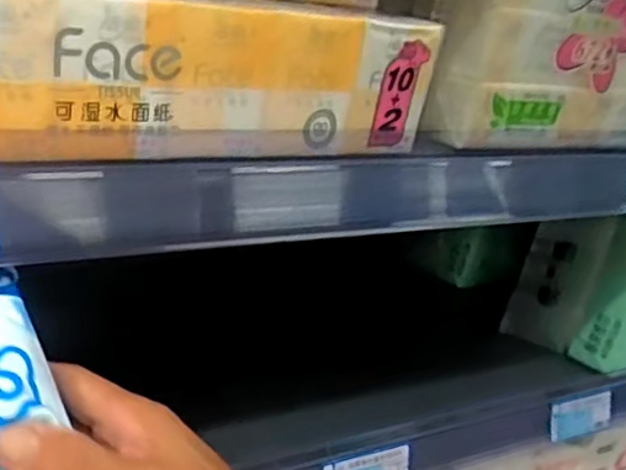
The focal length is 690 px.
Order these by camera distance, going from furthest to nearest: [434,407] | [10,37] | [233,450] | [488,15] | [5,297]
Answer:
1. [233,450]
2. [434,407]
3. [488,15]
4. [5,297]
5. [10,37]

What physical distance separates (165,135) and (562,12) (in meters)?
0.261

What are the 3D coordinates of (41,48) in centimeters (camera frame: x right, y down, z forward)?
(-11.3, -7.8, 27.4)

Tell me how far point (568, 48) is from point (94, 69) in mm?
307

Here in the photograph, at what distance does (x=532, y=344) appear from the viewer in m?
0.764

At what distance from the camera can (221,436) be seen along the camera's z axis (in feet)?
3.587

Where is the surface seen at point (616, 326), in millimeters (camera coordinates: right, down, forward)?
(279, 88, 705)

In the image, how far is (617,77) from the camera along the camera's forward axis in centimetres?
50.3

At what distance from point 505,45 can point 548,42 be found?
35 mm

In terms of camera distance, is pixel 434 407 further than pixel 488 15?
Yes

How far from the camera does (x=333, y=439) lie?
1020 millimetres

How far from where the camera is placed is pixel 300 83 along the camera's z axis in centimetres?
35.3

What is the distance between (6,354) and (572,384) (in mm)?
641

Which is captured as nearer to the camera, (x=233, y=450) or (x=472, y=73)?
(x=472, y=73)

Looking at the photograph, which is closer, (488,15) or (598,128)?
(488,15)

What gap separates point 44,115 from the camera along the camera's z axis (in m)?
0.285

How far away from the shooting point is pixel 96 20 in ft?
0.929

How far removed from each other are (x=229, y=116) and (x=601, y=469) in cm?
68.6

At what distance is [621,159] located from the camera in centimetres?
55.0

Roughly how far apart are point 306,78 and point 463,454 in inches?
20.95

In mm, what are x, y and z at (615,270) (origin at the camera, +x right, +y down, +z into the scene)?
(276, 35, 703)

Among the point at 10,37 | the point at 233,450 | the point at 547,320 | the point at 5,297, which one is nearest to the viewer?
the point at 10,37

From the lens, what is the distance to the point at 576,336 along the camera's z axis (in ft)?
2.421
